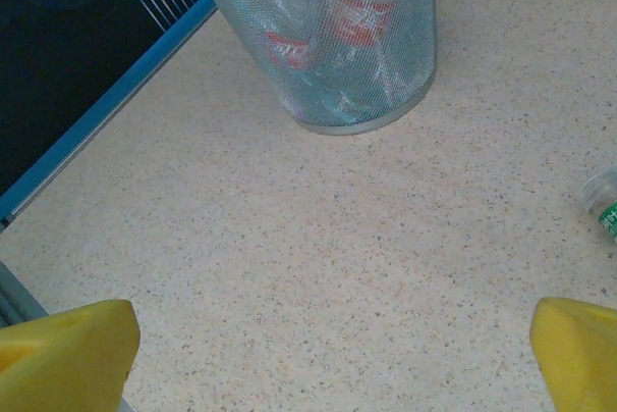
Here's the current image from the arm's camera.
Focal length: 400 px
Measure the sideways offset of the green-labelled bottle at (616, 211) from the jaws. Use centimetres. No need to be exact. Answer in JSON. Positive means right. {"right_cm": 22}
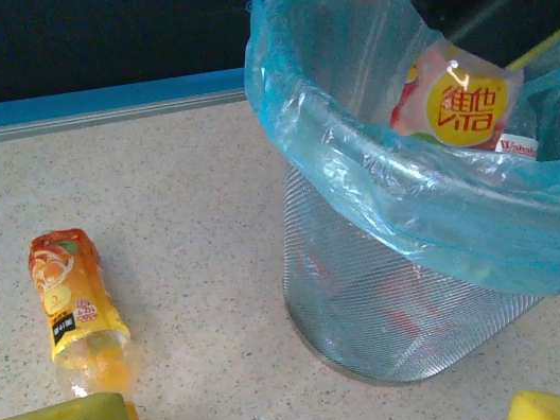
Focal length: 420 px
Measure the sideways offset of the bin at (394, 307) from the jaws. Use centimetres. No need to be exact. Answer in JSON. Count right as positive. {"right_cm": 5}
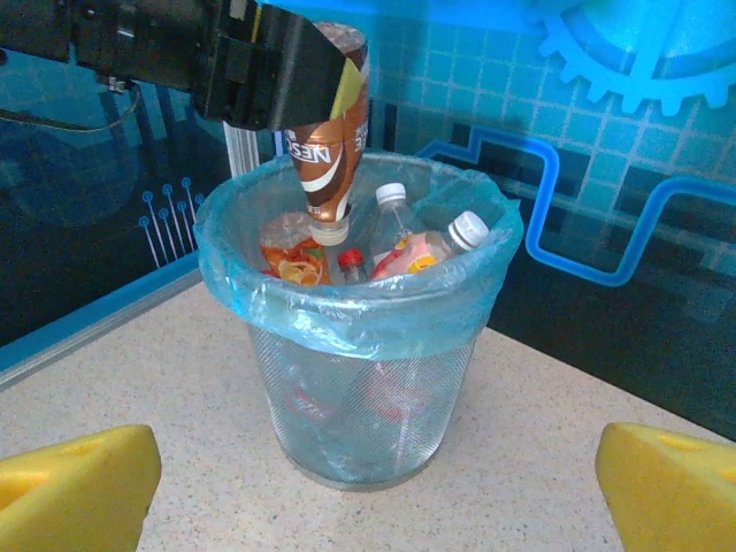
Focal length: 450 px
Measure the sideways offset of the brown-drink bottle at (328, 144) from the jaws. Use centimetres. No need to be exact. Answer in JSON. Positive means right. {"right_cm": -3}
